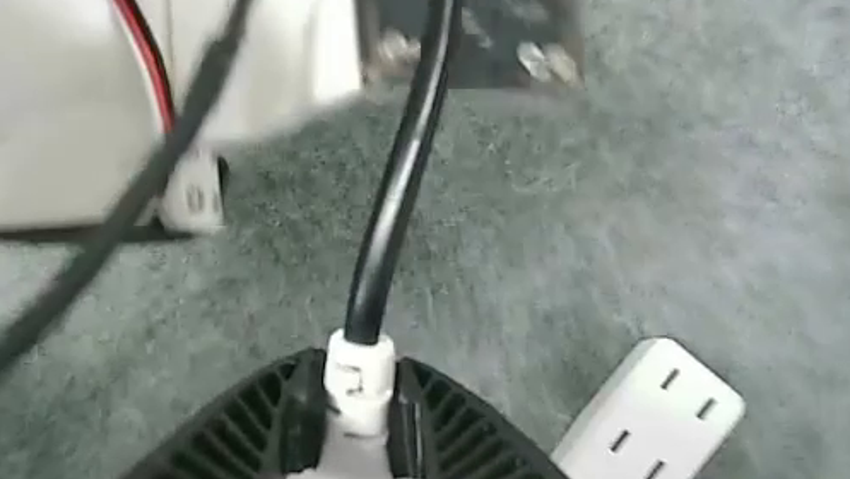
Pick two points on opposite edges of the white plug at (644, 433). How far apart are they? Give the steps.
Actual size ~ 3.5 cm
Edge pixels: (597, 395), (695, 475)
Apparent size = sqrt((695 - 597)**2 + (475 - 395)**2) = 127 px
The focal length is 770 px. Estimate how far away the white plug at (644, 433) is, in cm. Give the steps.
Depth = focal length * actual size / apparent size = 770 * 3.5 / 127 = 21.2 cm
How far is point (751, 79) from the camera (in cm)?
25.6
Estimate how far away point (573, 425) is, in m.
0.232
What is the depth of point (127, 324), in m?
0.235
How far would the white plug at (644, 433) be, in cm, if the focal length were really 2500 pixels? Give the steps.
Depth = focal length * actual size / apparent size = 2500 * 3.5 / 127 = 68.9 cm
